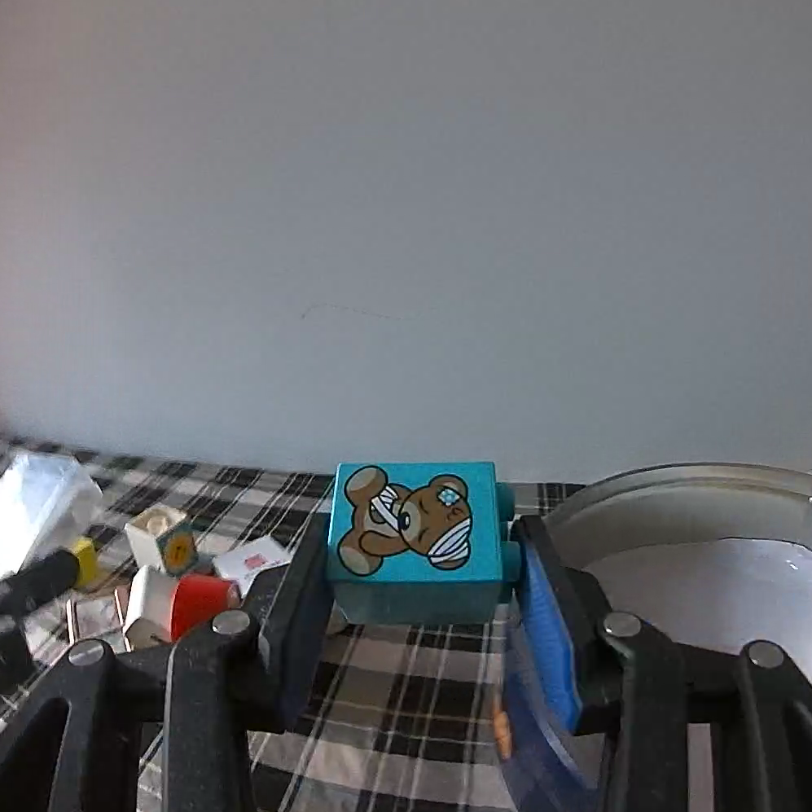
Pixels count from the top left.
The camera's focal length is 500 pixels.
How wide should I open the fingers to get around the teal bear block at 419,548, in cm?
Roughly 3.9 centimetres.

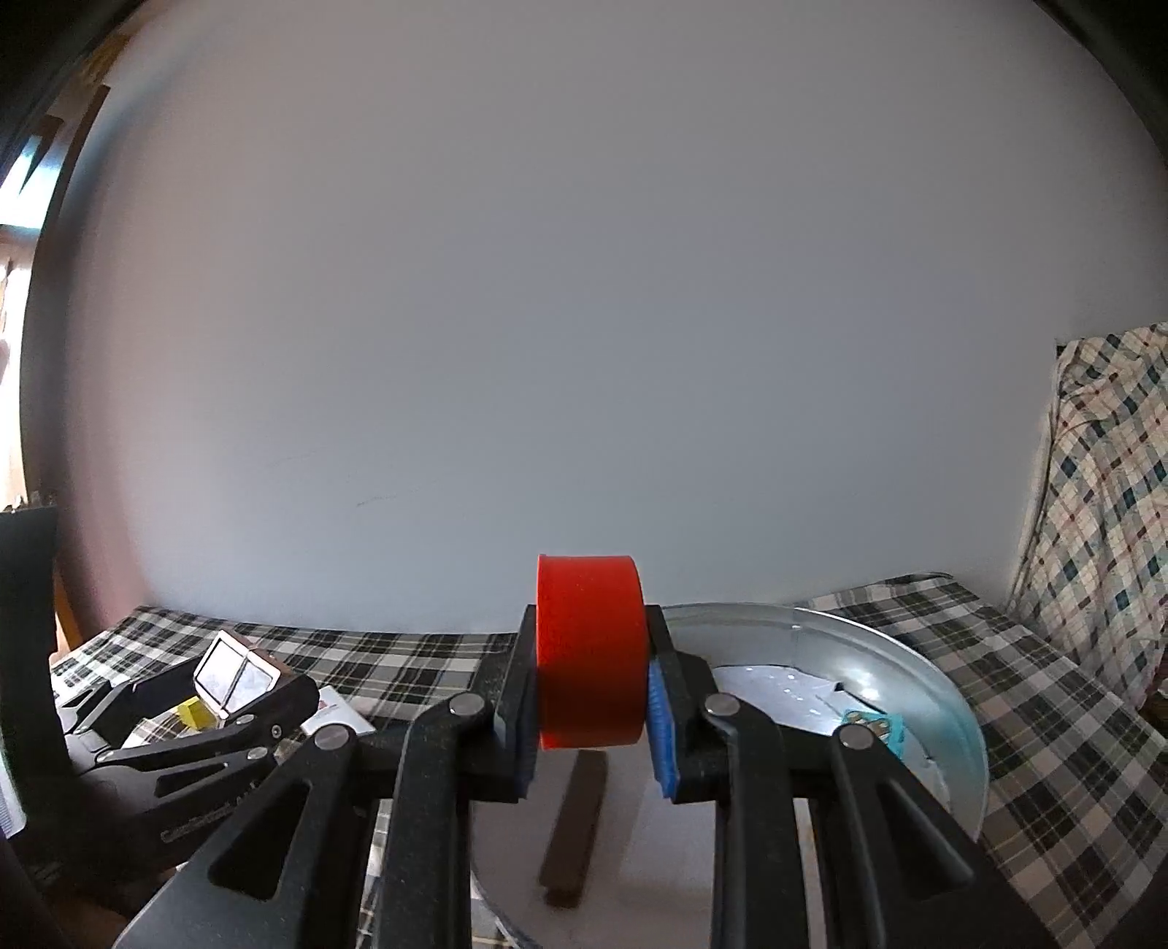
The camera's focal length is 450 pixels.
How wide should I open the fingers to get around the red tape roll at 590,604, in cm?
Roughly 2.4 centimetres.

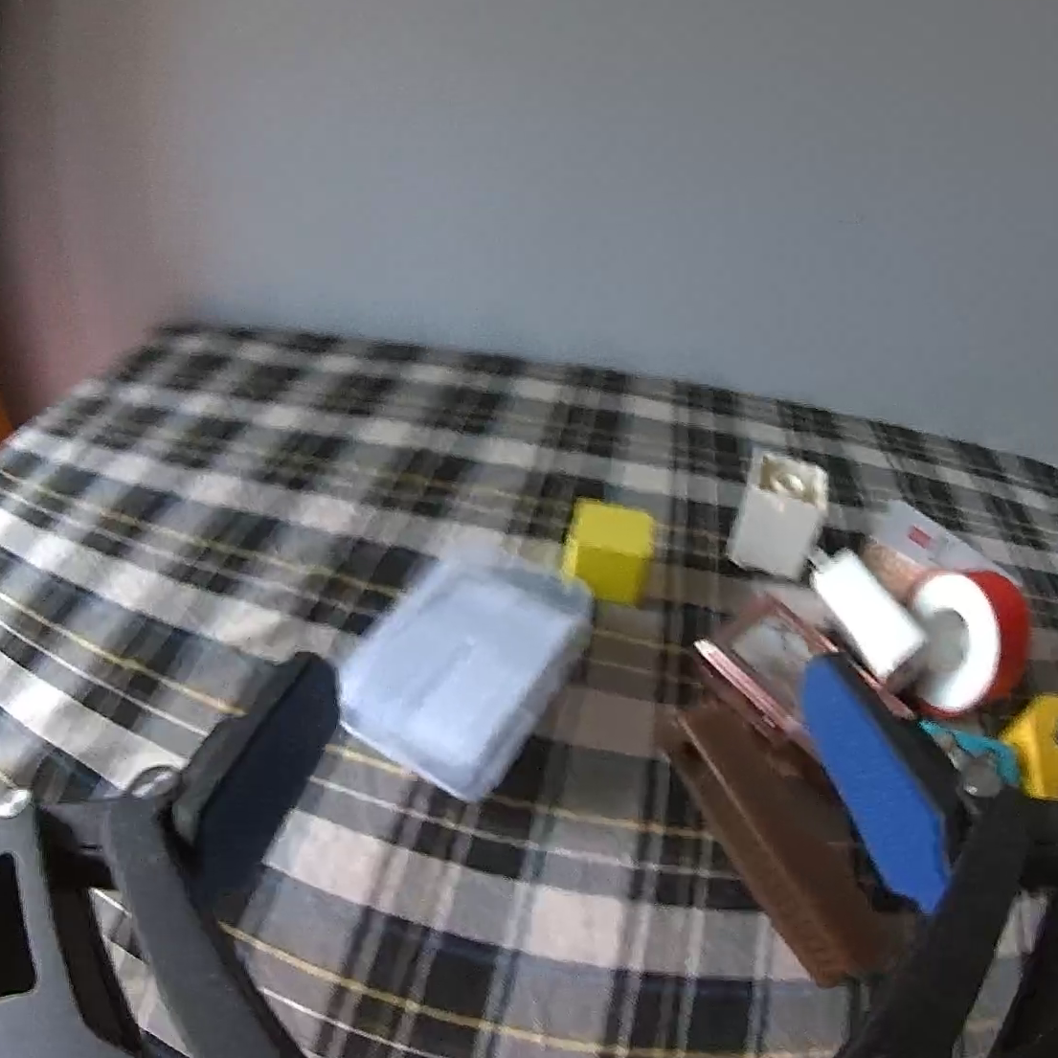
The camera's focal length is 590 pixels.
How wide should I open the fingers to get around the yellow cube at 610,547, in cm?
Roughly 3.0 centimetres.

